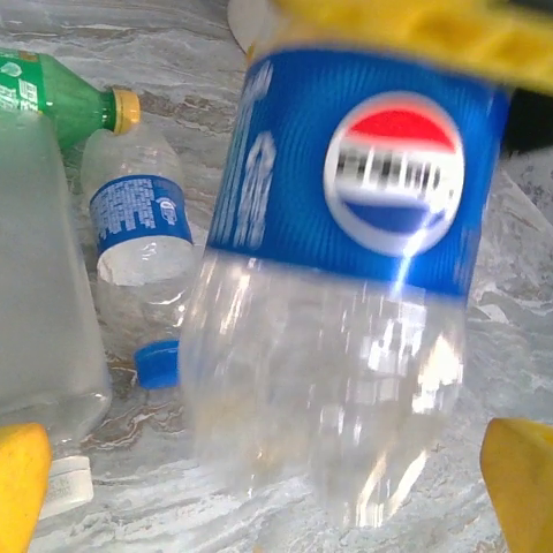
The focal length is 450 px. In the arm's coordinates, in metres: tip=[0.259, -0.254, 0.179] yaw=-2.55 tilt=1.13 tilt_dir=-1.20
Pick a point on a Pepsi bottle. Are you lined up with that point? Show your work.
Pepsi bottle: pixel (343, 300)
Going straight down, the gripper lands at: (121, 537)
Gap right in the picture: about 0.005 m
Gap up in the picture: about 0.021 m
Picture right, in the arm's axes = (cos(yaw), sin(yaw)) = (cos(-2.55), sin(-2.55)) = (-0.830, -0.558)
Picture up, in the arm's axes = (-sin(yaw), cos(yaw)) = (0.558, -0.830)
Move = gap right * picture right + gap up * picture up = 0.005 * (-0.830, -0.558) + 0.021 * (0.558, -0.830) = (0.008, -0.020) m
Goal = tip + move = (0.259, -0.254) + (0.008, -0.020) = (0.267, -0.274) m
Length of the move = sqrt(0.008^2 + (-0.020)^2) = 0.022 m
Lined up (within 0.02 m)? 0.022 >= 0.02, so no
